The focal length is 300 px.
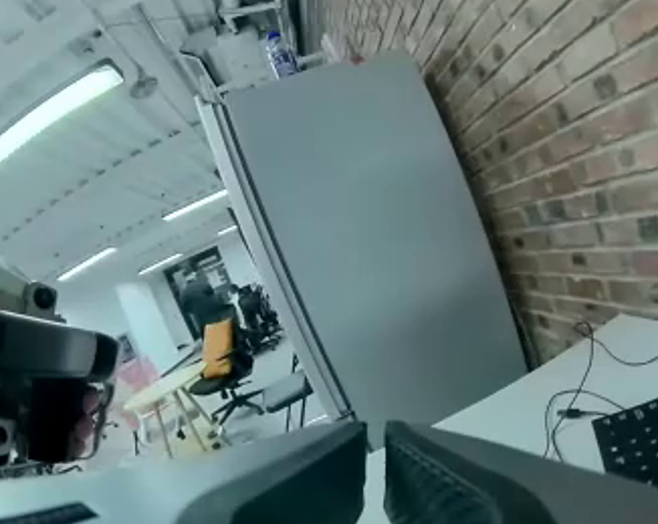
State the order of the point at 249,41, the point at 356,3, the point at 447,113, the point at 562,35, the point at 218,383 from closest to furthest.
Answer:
the point at 562,35
the point at 447,113
the point at 356,3
the point at 249,41
the point at 218,383

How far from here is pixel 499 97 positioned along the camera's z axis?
22.13 inches

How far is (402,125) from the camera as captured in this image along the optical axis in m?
0.702

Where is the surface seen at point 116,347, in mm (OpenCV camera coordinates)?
(-120, 46, 152)

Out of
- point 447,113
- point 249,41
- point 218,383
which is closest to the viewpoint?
point 447,113

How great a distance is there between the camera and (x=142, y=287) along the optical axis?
337.1 cm

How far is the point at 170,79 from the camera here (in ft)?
6.754

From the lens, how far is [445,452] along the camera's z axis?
0.249 ft

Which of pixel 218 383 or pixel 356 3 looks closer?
pixel 356 3

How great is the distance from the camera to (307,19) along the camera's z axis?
1.725 m

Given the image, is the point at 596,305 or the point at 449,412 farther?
the point at 449,412

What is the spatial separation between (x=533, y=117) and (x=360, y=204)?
419mm

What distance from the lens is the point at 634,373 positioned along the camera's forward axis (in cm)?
28.5

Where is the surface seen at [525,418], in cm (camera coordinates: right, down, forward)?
(27.1, 22.2, 34.1)

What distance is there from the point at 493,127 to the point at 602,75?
315 millimetres

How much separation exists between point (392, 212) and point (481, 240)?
0.801 ft

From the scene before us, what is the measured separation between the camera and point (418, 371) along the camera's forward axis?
0.703 metres

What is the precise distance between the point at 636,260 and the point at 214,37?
2.368 m

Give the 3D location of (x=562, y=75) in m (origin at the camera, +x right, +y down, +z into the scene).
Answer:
(0.386, -0.330, 0.384)

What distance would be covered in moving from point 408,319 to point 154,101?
2.679 metres

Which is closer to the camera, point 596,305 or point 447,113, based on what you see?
point 596,305

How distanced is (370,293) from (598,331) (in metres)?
0.488

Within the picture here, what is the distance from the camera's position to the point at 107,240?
131.76 inches
